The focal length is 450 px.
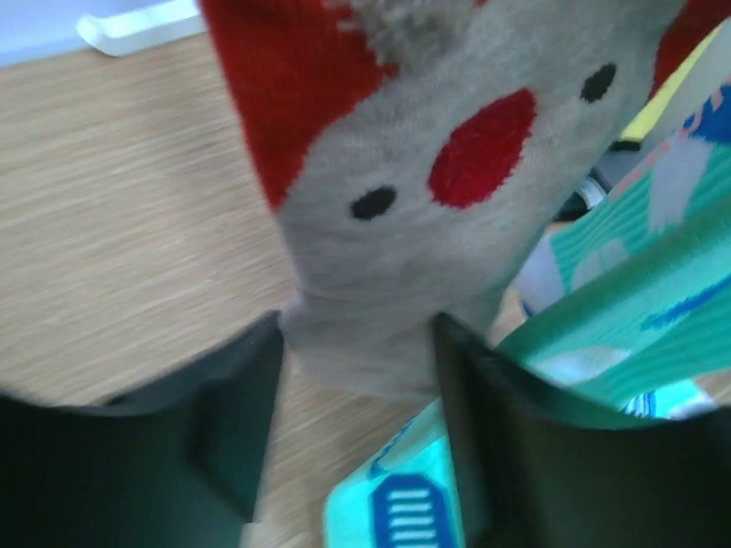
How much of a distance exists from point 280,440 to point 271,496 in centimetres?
3.2

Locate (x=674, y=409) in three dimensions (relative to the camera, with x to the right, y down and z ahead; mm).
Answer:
(203, 90, 292)

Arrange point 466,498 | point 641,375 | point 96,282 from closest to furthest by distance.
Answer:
point 466,498
point 641,375
point 96,282

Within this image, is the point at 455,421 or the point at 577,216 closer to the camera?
the point at 455,421

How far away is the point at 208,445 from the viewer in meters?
0.079

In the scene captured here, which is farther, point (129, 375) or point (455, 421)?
point (129, 375)

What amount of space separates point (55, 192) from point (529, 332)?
0.357m

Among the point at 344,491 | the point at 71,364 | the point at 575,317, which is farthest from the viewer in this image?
the point at 71,364

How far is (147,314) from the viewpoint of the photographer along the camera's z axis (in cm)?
30.5

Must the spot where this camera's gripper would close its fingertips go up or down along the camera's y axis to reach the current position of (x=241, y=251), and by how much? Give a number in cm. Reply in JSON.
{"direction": "up", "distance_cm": 3.4}

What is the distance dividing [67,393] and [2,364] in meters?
0.047

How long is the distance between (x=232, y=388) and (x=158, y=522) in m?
0.029

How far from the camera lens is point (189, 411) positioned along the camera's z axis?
2.85 inches

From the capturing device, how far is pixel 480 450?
0.316 feet

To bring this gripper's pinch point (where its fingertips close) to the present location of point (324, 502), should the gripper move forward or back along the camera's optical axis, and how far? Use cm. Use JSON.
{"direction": "forward", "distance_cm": 11.6}

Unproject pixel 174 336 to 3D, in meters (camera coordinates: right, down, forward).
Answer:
(-0.130, 0.042, 0.301)

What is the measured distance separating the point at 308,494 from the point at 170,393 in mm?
215

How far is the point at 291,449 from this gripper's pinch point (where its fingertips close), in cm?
16.3

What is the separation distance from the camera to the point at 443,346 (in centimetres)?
14.0

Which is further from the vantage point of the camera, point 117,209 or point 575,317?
point 117,209

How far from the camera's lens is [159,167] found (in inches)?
14.23

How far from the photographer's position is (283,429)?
281 mm

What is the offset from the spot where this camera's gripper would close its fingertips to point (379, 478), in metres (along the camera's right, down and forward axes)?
(0.010, 0.099, 0.103)

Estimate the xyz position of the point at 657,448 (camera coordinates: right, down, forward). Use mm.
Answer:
(28, 17, 42)

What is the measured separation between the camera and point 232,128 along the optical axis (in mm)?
389

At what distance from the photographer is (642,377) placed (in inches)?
7.29

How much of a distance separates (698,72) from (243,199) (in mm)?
358
